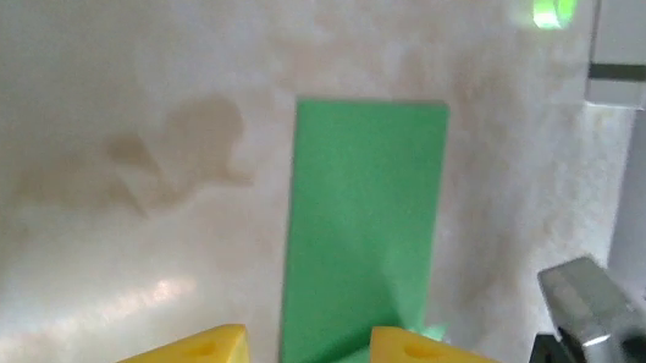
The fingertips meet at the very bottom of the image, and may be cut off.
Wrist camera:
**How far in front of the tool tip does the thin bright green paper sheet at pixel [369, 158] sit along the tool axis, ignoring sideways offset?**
10.0 cm

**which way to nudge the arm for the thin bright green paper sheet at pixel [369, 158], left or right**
right

